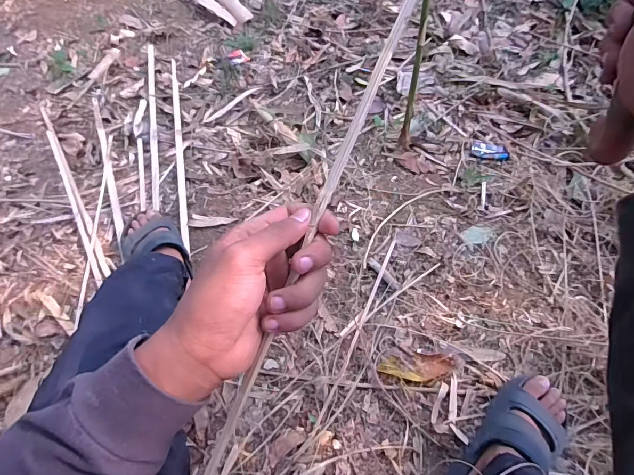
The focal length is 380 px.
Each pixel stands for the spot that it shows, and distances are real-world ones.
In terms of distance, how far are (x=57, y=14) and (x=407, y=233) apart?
138.2cm

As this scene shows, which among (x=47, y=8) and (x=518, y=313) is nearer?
(x=518, y=313)

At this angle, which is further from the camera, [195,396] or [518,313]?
[518,313]

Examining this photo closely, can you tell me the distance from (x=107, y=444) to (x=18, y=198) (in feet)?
2.921

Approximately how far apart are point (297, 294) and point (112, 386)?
0.408ft

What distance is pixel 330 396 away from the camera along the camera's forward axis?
675 millimetres

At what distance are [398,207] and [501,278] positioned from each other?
0.261 m

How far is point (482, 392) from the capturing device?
2.215 feet

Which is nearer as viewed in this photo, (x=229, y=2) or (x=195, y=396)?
(x=195, y=396)

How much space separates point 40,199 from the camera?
2.886 ft

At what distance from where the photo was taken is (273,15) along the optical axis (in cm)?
130.5

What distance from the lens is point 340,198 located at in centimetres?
87.9

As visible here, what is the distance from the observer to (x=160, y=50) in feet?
4.042

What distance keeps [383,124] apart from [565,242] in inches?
20.39

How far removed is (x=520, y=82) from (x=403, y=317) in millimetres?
893

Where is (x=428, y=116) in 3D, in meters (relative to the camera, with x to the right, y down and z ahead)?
(0.309, -0.337, 1.058)

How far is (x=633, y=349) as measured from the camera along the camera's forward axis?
0.266 meters

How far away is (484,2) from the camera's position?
4.516 feet

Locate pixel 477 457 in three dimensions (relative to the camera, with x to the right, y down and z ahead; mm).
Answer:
(249, 341, 590)

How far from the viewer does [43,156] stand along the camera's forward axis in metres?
0.963

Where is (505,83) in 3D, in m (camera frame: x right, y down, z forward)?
(0.578, -0.472, 1.163)

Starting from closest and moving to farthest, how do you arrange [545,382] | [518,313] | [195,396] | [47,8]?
[195,396] < [545,382] < [518,313] < [47,8]

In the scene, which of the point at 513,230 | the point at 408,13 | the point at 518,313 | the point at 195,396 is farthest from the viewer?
the point at 513,230
